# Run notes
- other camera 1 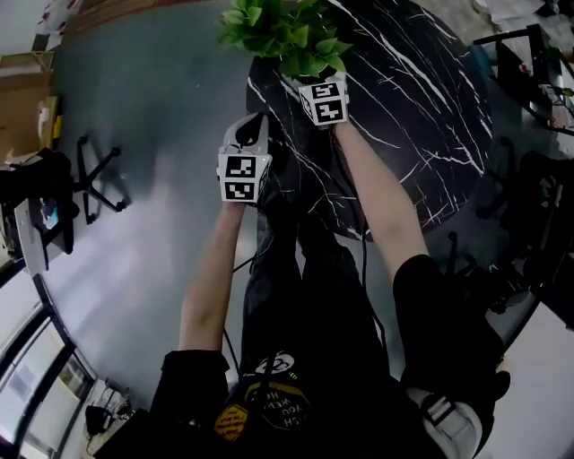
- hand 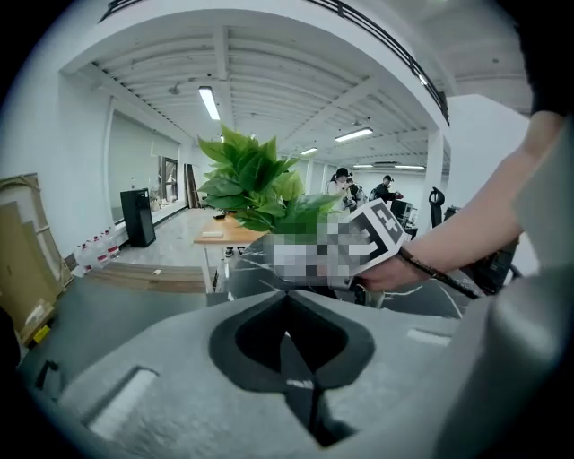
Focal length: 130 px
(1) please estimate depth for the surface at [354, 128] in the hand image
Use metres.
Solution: 2.86 m
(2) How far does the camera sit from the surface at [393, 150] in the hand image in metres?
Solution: 3.53 m
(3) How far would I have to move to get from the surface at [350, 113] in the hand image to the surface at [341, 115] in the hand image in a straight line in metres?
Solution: 0.26 m
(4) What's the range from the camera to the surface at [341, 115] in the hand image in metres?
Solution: 2.40 m
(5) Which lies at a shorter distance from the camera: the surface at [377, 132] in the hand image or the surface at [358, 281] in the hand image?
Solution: the surface at [358, 281] in the hand image
